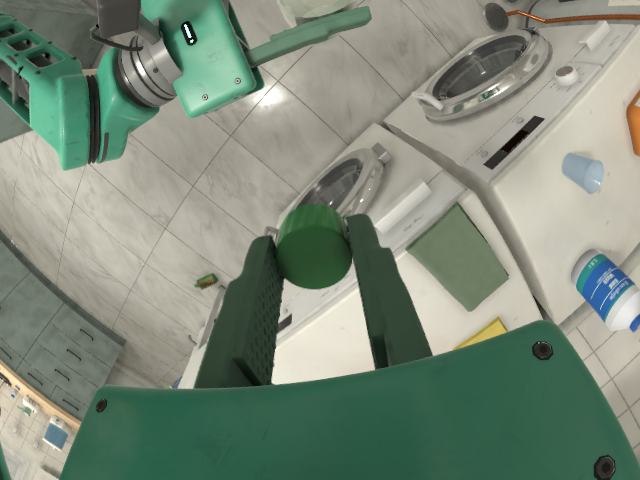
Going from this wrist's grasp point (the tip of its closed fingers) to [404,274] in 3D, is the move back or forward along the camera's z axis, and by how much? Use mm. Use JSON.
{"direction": "forward", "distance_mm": 318}

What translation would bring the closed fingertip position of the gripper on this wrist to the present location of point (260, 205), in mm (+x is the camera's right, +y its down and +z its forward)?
(-276, -158, 1166)

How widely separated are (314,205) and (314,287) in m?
0.04

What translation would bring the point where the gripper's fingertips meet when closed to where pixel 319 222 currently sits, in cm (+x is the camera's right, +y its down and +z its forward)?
(0.3, -0.4, -2.7)

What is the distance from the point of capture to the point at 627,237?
0.44 m

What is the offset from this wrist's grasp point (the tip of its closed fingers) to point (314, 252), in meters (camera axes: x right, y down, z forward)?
(0.001, 0.009, -0.024)

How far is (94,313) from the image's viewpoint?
1719 millimetres

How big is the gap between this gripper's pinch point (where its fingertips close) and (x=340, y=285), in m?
0.39

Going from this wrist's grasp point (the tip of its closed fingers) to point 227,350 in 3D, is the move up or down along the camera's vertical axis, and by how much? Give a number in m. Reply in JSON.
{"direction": "down", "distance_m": 0.035}

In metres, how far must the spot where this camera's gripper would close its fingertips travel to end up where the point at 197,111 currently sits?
0.12

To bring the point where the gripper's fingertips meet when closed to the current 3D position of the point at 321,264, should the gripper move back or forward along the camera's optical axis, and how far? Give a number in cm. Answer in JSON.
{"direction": "back", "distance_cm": 2.0}

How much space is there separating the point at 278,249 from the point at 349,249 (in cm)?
3.1

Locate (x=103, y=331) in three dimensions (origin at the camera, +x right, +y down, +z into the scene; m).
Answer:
(-1.732, 0.732, 1.742)

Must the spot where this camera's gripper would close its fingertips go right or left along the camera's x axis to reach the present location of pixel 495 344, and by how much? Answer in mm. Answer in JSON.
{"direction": "right", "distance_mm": 34}

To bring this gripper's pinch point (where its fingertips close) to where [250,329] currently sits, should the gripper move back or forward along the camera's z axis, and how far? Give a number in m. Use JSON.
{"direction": "back", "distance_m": 0.064}

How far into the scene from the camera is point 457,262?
44.4cm

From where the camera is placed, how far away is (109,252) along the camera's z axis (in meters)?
1.43

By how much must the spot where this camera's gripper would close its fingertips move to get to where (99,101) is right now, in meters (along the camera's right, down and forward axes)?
(-0.170, -0.105, 0.012)

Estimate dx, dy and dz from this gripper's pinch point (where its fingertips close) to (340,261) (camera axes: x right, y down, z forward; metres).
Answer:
(0.012, 0.013, -0.021)

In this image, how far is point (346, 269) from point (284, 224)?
0.119ft
